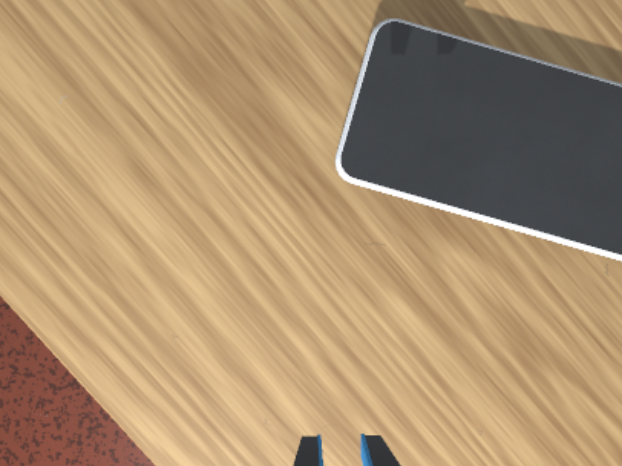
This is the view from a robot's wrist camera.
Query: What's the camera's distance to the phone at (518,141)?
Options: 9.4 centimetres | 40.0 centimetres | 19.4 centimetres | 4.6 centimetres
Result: 19.4 centimetres
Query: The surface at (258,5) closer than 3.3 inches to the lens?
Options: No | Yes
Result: No
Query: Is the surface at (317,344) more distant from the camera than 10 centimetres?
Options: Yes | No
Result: Yes
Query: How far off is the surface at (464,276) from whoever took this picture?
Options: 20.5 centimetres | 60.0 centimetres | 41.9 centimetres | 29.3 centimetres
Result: 20.5 centimetres
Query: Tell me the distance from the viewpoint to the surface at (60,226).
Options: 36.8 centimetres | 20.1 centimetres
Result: 20.1 centimetres
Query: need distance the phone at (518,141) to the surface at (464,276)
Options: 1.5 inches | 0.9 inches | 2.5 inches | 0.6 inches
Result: 2.5 inches
